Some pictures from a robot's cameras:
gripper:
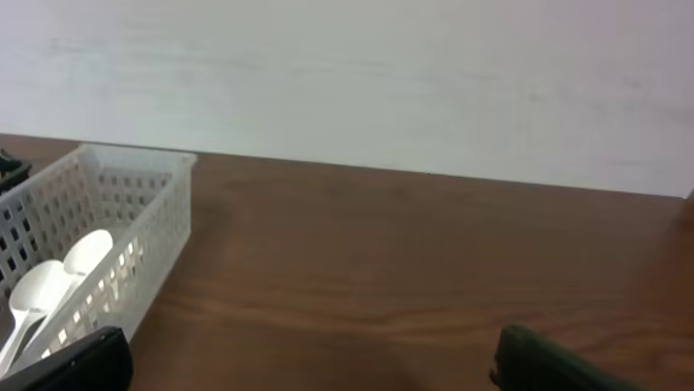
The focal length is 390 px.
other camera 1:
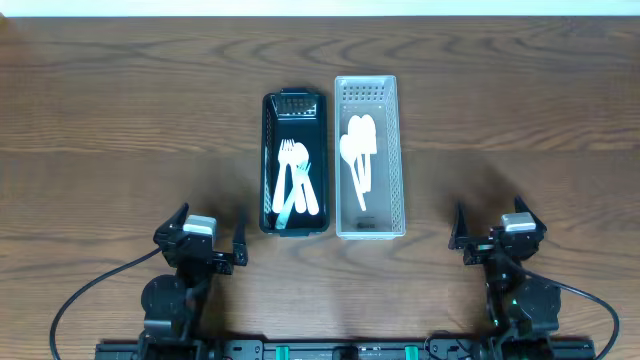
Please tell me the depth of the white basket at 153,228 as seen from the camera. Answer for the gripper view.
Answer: 30.7 centimetres.
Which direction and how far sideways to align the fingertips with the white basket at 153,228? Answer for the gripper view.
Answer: 12.1 centimetres left.
